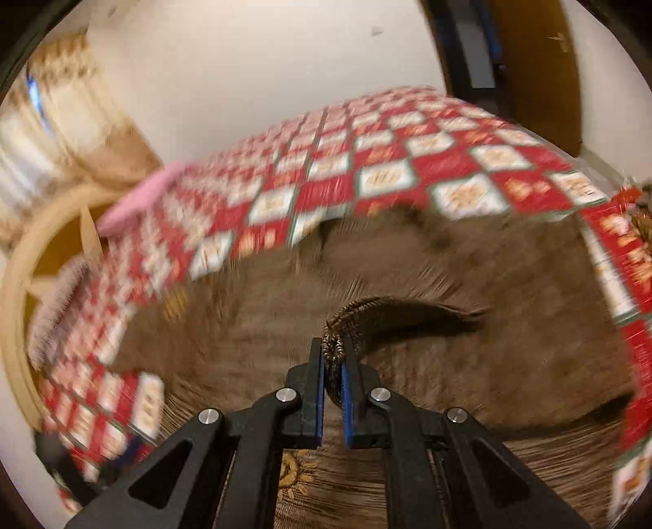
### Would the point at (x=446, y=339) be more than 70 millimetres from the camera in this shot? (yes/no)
Yes.

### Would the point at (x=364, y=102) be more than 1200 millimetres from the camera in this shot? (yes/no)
No.

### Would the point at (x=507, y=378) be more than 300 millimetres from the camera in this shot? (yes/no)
No.

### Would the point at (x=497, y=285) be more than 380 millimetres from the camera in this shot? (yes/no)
No.

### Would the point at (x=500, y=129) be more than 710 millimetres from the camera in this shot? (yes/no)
No.

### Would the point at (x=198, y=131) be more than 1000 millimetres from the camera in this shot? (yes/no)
Yes.

